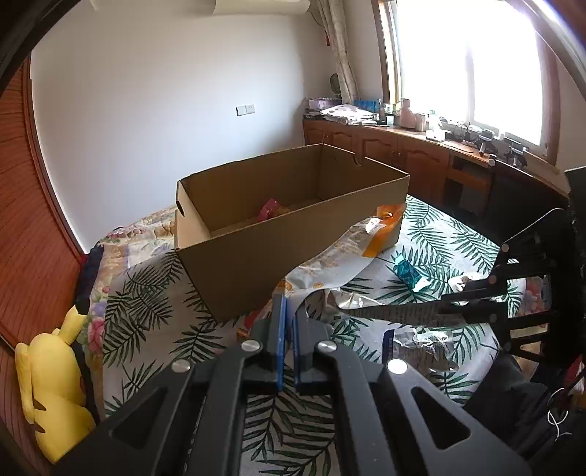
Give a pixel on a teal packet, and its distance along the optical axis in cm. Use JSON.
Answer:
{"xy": [407, 271], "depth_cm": 27.8}

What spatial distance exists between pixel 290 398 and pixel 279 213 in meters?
0.306

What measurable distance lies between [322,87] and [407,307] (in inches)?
98.83

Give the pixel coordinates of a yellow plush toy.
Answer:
(51, 385)

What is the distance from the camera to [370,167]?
33.9cm

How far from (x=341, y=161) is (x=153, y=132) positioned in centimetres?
181.3

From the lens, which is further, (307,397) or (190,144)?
(190,144)

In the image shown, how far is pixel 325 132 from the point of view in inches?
74.81

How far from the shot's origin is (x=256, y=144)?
2020mm

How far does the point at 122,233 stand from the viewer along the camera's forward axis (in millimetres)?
977

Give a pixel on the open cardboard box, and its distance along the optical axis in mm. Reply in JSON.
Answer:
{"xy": [238, 267], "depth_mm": 224}

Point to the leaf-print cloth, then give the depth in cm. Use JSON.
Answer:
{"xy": [147, 311], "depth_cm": 27.8}

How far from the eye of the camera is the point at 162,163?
5.389 feet

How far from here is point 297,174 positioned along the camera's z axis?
453mm

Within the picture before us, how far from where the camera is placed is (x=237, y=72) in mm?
1536

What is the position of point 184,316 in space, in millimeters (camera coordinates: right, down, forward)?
(-146, 101, 271)

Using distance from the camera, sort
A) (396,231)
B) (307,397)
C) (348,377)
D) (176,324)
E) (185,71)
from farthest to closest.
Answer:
(185,71)
(396,231)
(176,324)
(307,397)
(348,377)

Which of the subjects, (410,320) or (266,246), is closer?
(410,320)

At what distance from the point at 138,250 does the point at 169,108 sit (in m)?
1.342

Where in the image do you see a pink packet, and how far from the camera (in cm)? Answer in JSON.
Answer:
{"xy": [269, 209], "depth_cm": 41.7}

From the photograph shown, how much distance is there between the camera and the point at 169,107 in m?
1.422

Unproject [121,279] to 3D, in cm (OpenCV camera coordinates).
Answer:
(-33.1, 7.0, 34.1)
